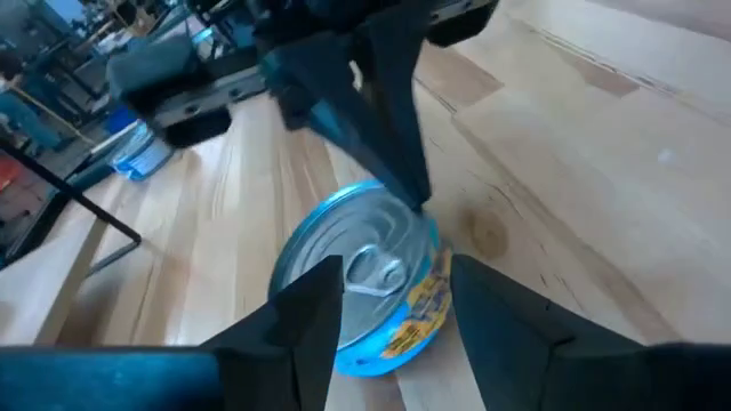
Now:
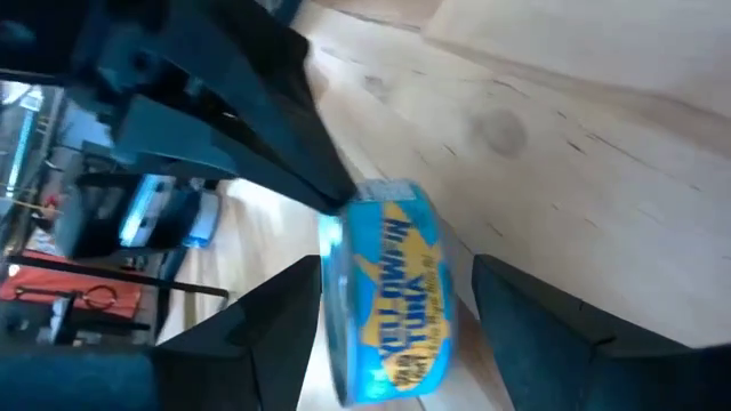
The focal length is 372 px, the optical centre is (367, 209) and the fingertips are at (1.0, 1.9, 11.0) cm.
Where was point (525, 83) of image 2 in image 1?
[521, 205]
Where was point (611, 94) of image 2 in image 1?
[587, 252]
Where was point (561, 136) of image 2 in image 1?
[535, 265]
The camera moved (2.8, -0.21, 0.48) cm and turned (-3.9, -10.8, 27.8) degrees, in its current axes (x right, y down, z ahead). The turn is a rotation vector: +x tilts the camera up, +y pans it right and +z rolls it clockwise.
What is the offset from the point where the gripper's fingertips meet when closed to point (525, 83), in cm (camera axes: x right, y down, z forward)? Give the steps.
Match in image 1: (521, 205)
Lens distortion: small
With the camera's turn undone = (521, 205) rotated by (3.9, 10.8, -27.8) degrees = (581, 81)
Parallax in x = 581 - 525 = 56 px
Pixels from centre = 581 - 367 = 214 px
Depth = (focal length * move right - pixels from centre * move ahead) / parallax = (372 * 2.8 - 214 * 0.48) / 56 = (1041.6 - 102.72) / 56 = 938.88 / 56 = 16.8 cm
Right of the camera = (x - centre x) * depth / focal length = (525 - 367) * 16.8 / 372 = 7.1 cm
Down from the camera = (y - centre y) * depth / focal length = (83 - 209) * 16.8 / 372 = -5.7 cm
Offset = (right, down, depth) - fingertips = (7.1, -5.7, 16.8) - (1.0, 1.9, 11.0) = (6.1, -7.6, 5.8) cm
Would the fingertips close on that exact spot? no
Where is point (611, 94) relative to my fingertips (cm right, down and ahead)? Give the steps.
Match in image 1: (587, 252)
Lens distortion: small
With the camera's turn undone = (587, 252) rotated by (3.9, 10.8, -27.8) degrees = (681, 90)
Parallax in x = 681 - 611 = 70 px
Pixels from centre = 681 - 367 = 314 px
Depth = (focal length * move right - pixels from centre * move ahead) / parallax = (372 * 2.8 - 314 * 0.48) / 70 = (1041.6 - 150.72) / 70 = 890.88 / 70 = 12.7 cm
Right of the camera = (x - centre x) * depth / focal length = (611 - 367) * 12.7 / 372 = 8.3 cm
Down from the camera = (y - centre y) * depth / focal length = (94 - 209) * 12.7 / 372 = -3.9 cm
Offset = (right, down, depth) - fingertips = (8.3, -3.9, 12.7) - (1.0, 1.9, 11.0) = (7.3, -5.8, 1.7) cm
Would the fingertips close on that exact spot? no
